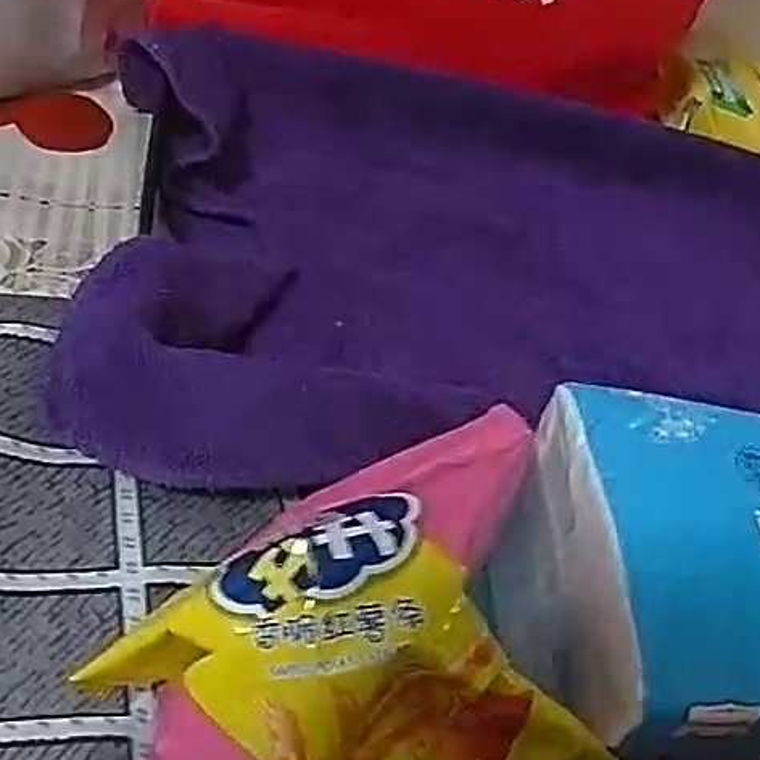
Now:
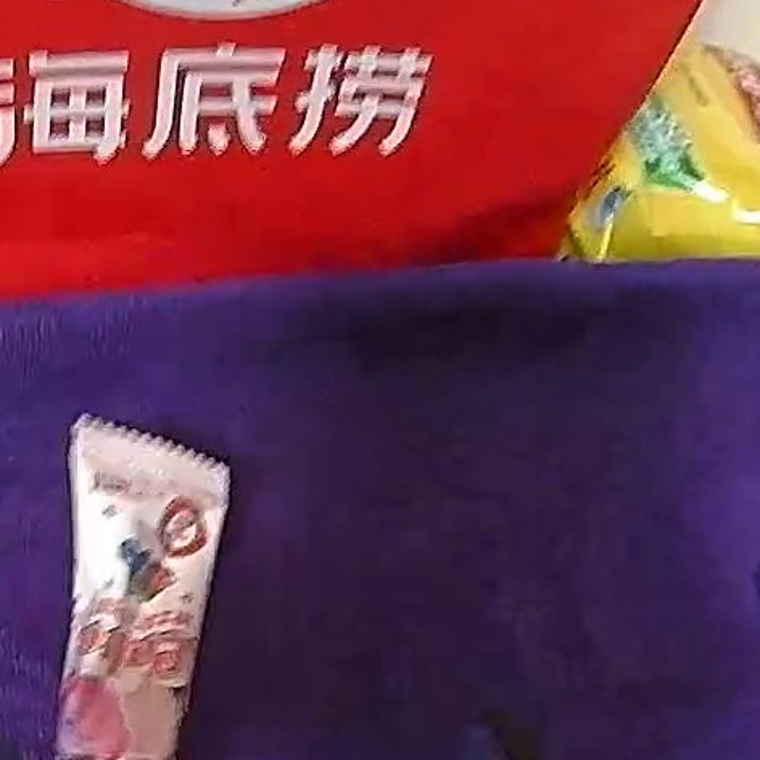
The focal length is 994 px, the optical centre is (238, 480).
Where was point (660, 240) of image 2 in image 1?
[717, 131]
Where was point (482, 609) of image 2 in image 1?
[577, 268]
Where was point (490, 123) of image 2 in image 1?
[603, 3]
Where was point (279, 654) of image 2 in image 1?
[447, 247]
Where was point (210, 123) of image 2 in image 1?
out of view
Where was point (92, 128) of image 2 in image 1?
out of view
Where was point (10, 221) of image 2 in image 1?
out of view
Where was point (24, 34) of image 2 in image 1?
out of view
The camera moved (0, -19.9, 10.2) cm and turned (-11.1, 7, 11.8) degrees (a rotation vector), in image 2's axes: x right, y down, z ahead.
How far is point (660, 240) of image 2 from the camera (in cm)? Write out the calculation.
Same point in image 1: (717, 131)
Lens distortion: too large to triangulate
Depth ≈ 28.2 cm
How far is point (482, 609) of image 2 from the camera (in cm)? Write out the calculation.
Same point in image 1: (577, 268)
Lens distortion: too large to triangulate
Depth ≈ 23.8 cm
